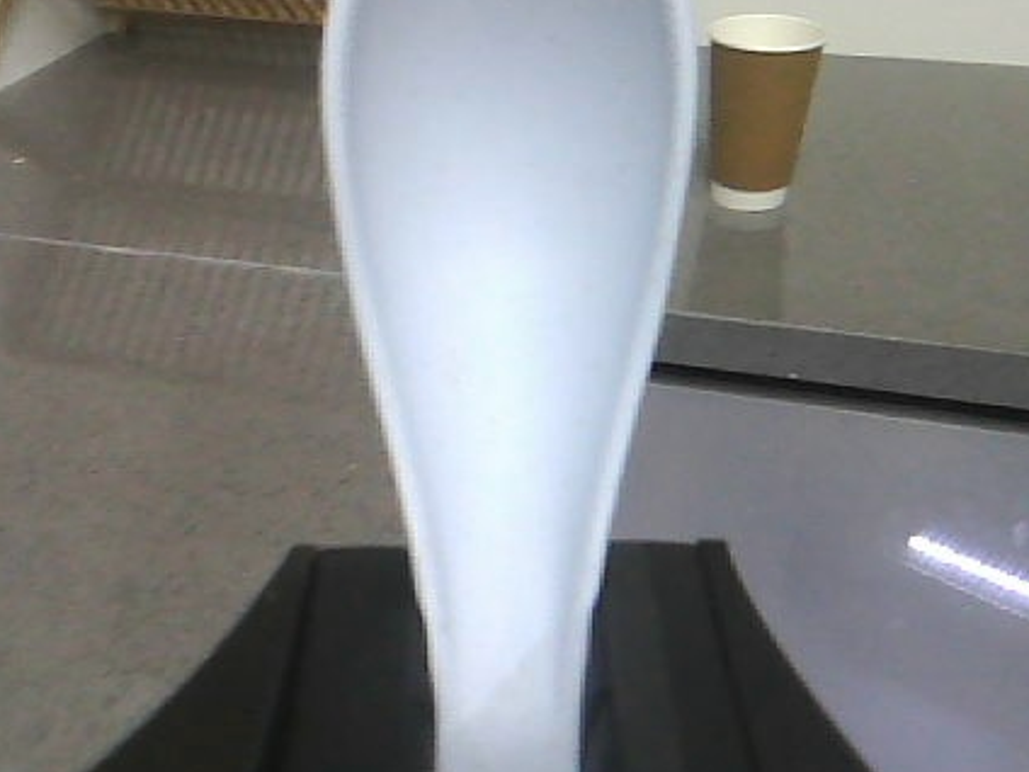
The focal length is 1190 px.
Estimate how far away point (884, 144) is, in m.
1.033
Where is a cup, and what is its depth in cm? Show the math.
Location: (763, 54)
Edges: (766, 15), (766, 209)
Size in pixels = 209 - 15 = 194 px
Real size: about 14.7 cm
Depth = focal length * real size / size in pixels = 1190 * 14.7 / 194 = 90.2 cm
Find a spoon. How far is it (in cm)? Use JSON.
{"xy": [510, 47], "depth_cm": 12.4}
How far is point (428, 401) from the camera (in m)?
0.121
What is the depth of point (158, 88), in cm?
118.6
